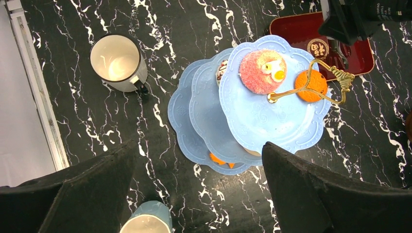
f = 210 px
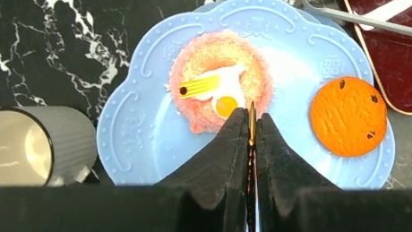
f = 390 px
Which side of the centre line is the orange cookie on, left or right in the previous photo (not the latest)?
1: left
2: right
2: right
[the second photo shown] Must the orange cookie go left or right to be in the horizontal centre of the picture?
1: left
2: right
1: left
